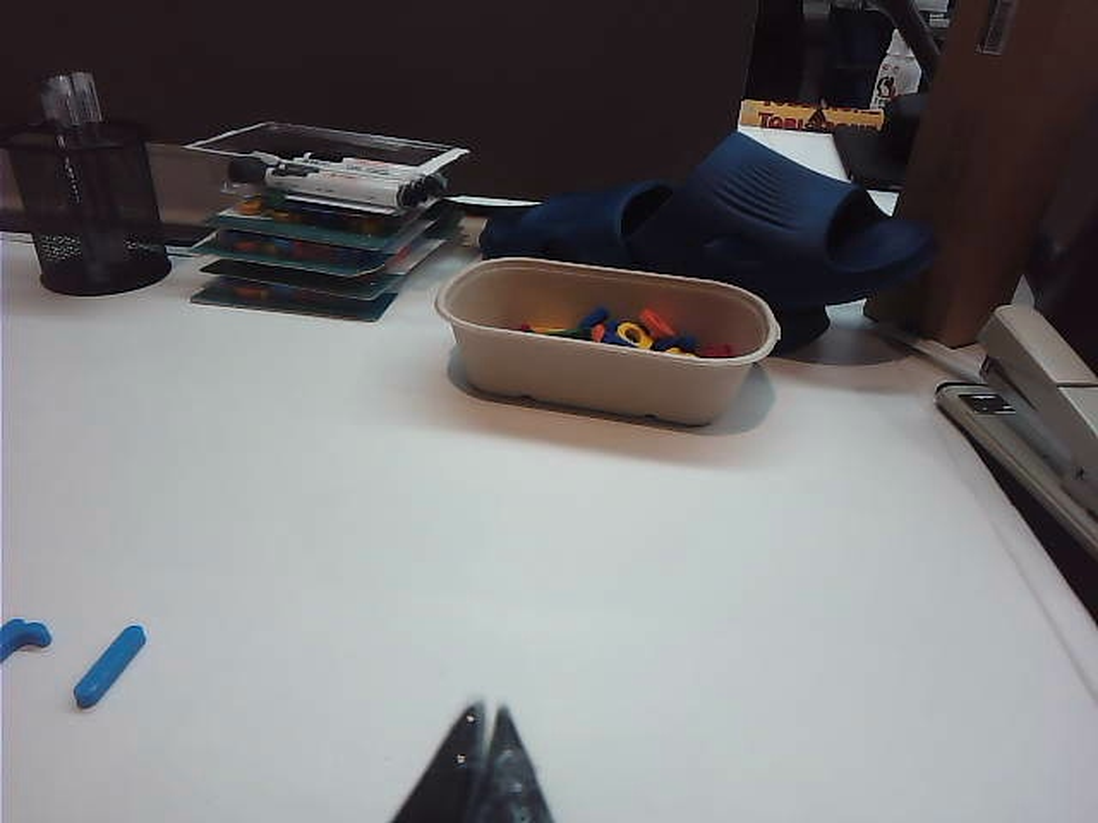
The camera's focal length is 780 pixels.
(1) How long is the beige bowl seen at <513, 371>, as best you can tell? Round it.
Solution: 17 cm.
(2) Which one's further back, the light-blue bar seen at <108, 666> or the stapler seen at <1030, 395>?
Solution: The stapler.
(3) Measure the beige bowl seen at <513, 371> to the stapler seen at <1030, 395>, straight line. Round it.
Solution: 27 cm.
